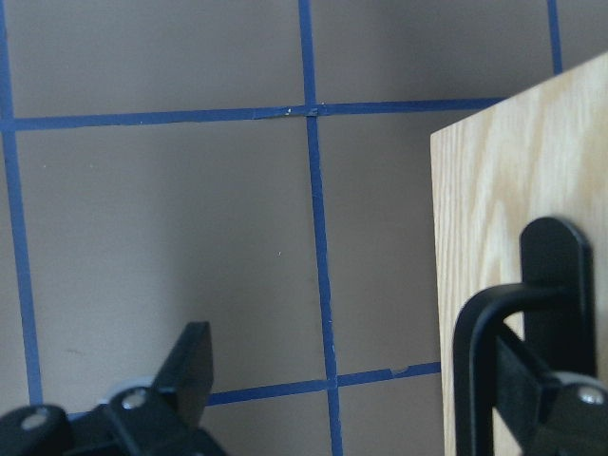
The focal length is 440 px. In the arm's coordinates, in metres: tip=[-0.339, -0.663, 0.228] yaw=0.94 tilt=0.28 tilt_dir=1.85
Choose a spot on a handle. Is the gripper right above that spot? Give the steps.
Handle: pixel (475, 380)
Spot straight below the gripper: (285, 276)
Offset right in the picture ≈ 0.036 m
Offset up in the picture ≈ -0.010 m
Picture right, in the arm's axes = (cos(yaw), sin(yaw)) = (cos(0.94), sin(0.94)) = (0.590, 0.808)
Picture up, in the arm's axes = (-sin(yaw), cos(yaw)) = (-0.808, 0.590)
Move = offset right * picture right + offset up * picture up = 0.036 * (0.590, 0.808) + (-0.010) * (-0.808, 0.590) = (0.029, 0.023) m
Goal = tip + move = (-0.339, -0.663) + (0.029, 0.023) = (-0.310, -0.640) m
Length of the move = sqrt(0.029^2 + 0.023^2) = 0.037 m
Lined up (within 0.02 m)? 0.037 >= 0.02, so no
